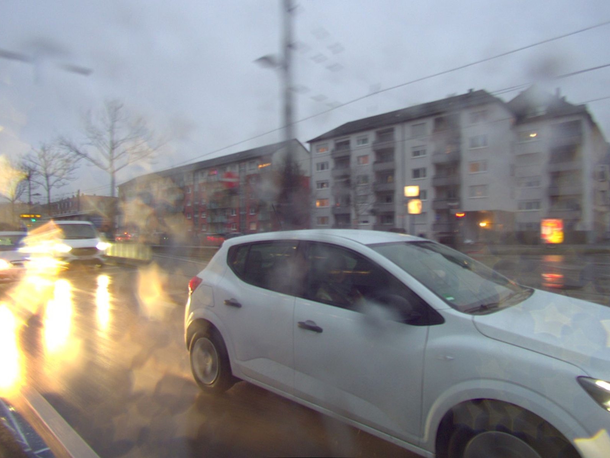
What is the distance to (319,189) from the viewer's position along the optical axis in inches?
2244

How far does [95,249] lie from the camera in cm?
1594

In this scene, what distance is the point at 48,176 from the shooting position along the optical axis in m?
30.2

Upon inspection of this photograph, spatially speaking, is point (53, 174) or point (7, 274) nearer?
point (7, 274)

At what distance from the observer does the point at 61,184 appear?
30.5 metres

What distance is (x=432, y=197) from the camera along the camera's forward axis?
4484 centimetres

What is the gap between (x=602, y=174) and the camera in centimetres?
5044

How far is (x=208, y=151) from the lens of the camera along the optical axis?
1269cm

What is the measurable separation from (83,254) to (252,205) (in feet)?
26.1

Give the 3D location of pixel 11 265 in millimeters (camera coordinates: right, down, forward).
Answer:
(-8822, 1058, 11630)

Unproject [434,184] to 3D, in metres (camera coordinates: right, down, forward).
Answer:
(15.13, -5.03, 43.94)

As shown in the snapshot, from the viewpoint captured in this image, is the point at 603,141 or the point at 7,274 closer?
the point at 7,274

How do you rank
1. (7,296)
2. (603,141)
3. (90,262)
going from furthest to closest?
(603,141)
(90,262)
(7,296)

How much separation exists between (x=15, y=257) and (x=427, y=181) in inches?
1629

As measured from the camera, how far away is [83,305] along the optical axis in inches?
611

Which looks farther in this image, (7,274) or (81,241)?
(81,241)

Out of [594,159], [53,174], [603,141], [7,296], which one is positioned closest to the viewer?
[7,296]

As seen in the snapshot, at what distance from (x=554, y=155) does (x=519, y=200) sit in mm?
6078

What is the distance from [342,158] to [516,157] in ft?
71.8

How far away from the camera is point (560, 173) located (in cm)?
4255

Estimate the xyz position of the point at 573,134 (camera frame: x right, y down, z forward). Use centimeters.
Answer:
(3008, -1033, 4192)

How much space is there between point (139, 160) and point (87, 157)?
2.55m

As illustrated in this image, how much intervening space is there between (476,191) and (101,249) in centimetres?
3754
